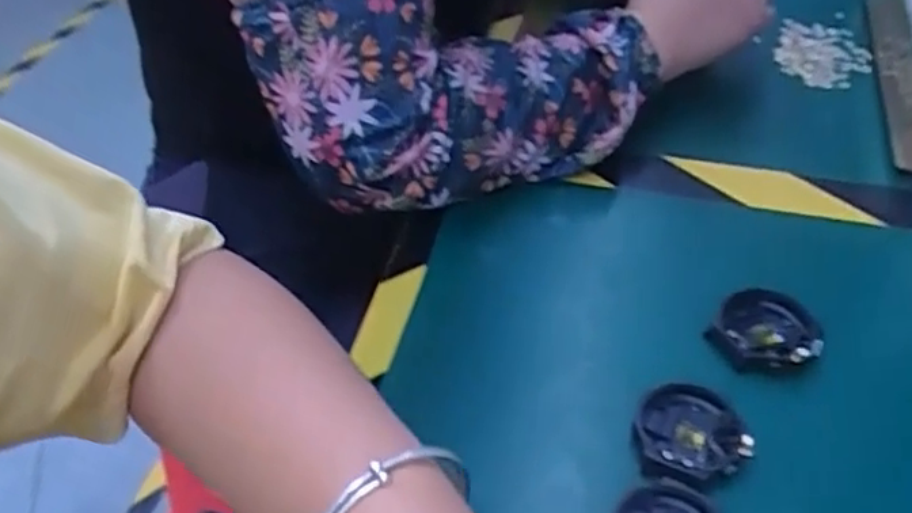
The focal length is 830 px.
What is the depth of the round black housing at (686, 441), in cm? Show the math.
Edge pixels: (632, 436), (753, 437)
Physical size ~ 5.5 cm
Size in pixels = sqrt((753 - 632)**2 + (437 - 436)**2) = 121 px
Distance = focal length * physical size / size in pixels = 830 * 5.5 / 121 = 37.7 cm
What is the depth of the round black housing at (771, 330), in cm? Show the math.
Edge pixels: (702, 333), (823, 333)
Physical size ~ 6.1 cm
Size in pixels = 823 - 702 = 121 px
Distance = focal length * physical size / size in pixels = 830 * 6.1 / 121 = 41.8 cm
